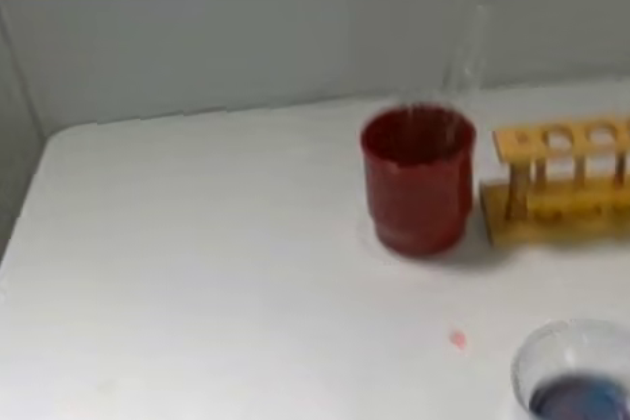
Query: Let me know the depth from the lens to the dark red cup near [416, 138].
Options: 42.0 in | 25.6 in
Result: 25.6 in
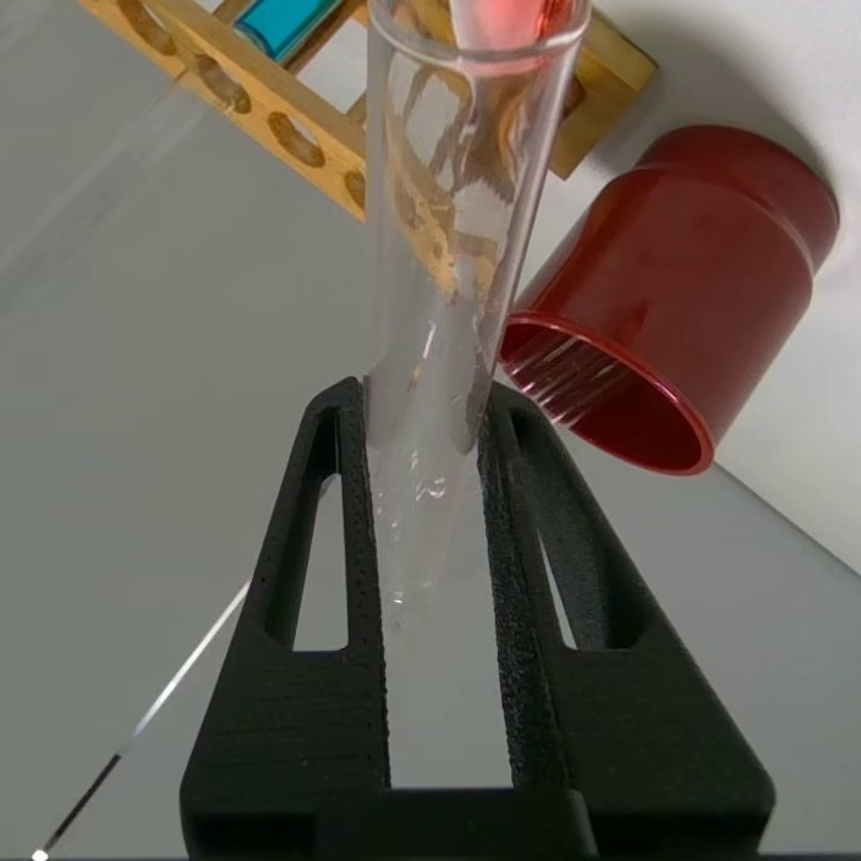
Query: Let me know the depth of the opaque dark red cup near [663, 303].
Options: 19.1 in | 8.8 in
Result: 8.8 in
